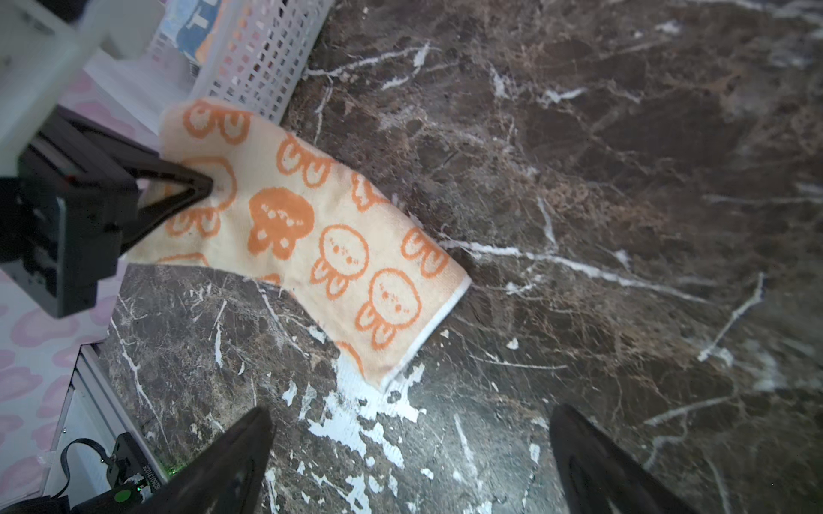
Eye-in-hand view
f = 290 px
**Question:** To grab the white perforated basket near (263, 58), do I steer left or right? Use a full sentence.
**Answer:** To center on the white perforated basket near (263, 58), the arm must translate left.

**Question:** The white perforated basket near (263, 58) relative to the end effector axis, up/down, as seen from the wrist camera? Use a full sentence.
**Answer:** Seen from the wrist camera, the white perforated basket near (263, 58) sits off the gripper axis vertically, at 12.4 centimetres up.

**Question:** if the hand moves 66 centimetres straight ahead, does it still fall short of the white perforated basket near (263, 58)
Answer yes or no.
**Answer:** no

